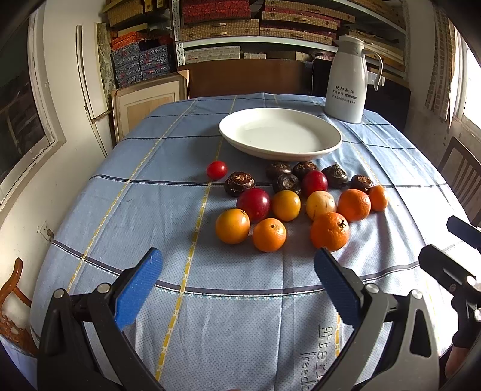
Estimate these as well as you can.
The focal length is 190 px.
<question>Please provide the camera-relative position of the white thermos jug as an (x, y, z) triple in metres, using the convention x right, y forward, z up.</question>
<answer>(0.334, 0.408, 0.347)</answer>
